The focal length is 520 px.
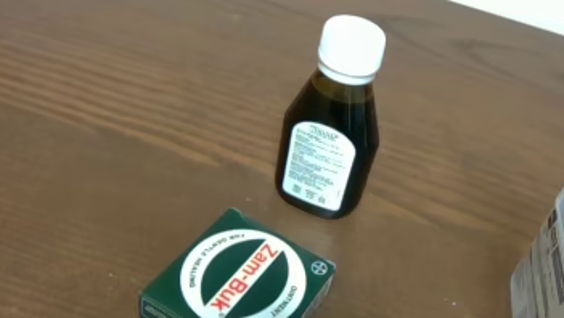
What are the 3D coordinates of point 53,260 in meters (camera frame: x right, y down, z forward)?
(-0.108, 0.050, 0.267)

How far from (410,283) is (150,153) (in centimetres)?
17.2

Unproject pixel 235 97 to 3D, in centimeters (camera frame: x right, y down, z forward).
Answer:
(-3.1, -4.3, 38.3)

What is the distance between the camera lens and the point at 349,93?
0.252 metres

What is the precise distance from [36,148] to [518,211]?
0.300 m

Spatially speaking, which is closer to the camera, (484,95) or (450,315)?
(450,315)

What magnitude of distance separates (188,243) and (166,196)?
0.036m

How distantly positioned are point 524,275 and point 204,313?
0.160 meters

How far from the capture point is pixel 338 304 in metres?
0.264

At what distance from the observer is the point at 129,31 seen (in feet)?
1.399

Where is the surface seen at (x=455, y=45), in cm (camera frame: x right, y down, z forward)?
(16.8, -11.0, 49.4)

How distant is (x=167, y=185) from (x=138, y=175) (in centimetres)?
1.7

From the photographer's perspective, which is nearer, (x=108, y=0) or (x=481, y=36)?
(x=108, y=0)

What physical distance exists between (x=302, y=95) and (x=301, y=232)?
79 millimetres

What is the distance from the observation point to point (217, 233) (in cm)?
25.8

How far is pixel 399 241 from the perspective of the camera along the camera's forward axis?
30.0cm

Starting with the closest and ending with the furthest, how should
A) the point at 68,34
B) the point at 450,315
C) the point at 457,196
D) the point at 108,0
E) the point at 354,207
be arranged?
the point at 450,315, the point at 354,207, the point at 457,196, the point at 68,34, the point at 108,0

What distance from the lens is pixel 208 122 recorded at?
35.8 cm

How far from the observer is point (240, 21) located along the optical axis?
0.464 meters

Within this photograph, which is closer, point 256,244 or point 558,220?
point 558,220

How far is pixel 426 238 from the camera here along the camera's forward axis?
0.305m

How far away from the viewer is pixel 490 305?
0.894 ft

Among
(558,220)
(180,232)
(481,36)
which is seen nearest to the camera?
(558,220)
